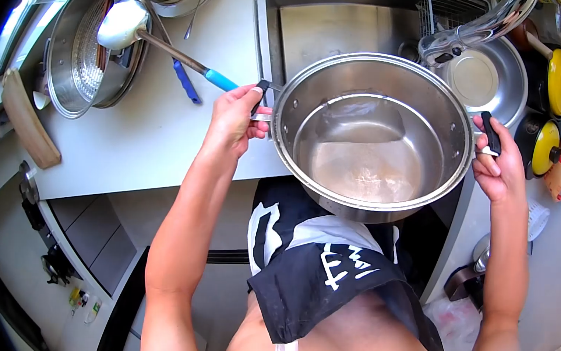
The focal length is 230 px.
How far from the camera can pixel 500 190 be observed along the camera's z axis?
0.670 ft

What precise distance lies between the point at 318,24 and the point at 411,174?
1.717 feet

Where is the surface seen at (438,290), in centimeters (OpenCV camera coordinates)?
(74.2, 56.9, 79.5)

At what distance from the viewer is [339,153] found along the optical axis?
0.46 metres

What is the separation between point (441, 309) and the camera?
0.75 meters

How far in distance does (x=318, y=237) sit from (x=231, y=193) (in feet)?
4.28

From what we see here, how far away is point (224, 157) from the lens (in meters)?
0.30

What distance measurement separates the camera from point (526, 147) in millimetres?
365

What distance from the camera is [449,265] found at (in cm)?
73.3

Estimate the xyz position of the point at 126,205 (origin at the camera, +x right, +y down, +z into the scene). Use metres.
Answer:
(-1.199, 0.218, 1.433)

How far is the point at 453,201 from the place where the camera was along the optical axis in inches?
29.92

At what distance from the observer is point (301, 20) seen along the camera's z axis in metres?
0.57

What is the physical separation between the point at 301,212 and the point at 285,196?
7.8 cm

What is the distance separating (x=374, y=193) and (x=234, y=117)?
28.6cm

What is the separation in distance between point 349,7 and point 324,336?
1030mm

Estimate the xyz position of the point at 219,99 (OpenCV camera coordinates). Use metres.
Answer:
(-0.091, -0.109, 0.312)

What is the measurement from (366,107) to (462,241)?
2.508ft

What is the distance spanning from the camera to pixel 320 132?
0.47 m
